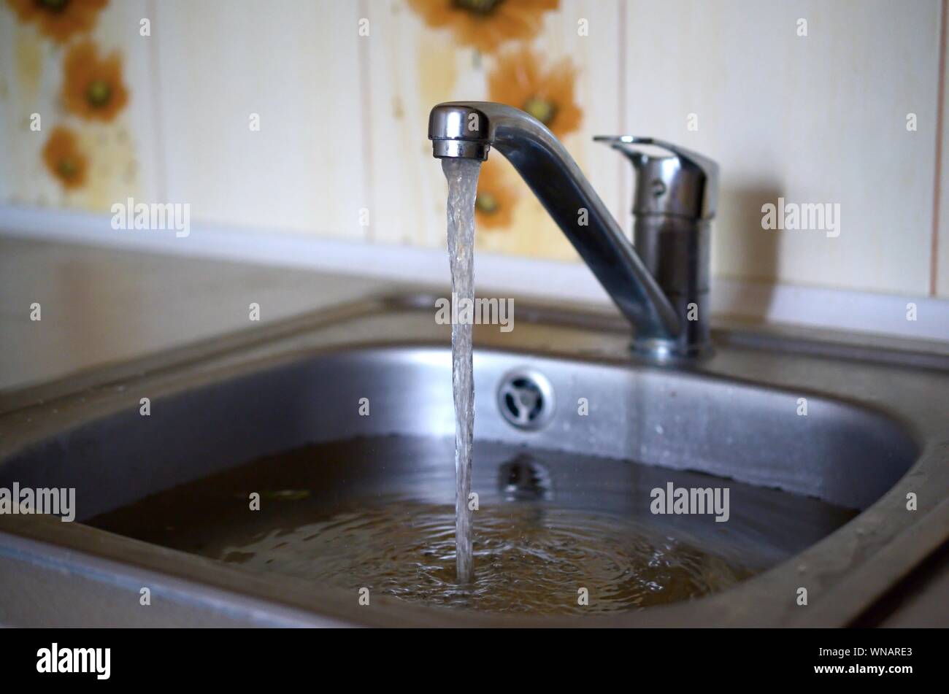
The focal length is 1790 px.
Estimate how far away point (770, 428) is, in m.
0.86
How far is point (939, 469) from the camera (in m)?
0.74
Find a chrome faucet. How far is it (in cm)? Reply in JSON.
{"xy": [596, 232], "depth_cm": 83.3}
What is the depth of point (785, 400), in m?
0.86
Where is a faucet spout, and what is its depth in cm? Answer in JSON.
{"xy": [563, 208], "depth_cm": 82.2}
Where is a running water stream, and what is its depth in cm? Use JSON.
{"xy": [461, 346], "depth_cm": 76.9}
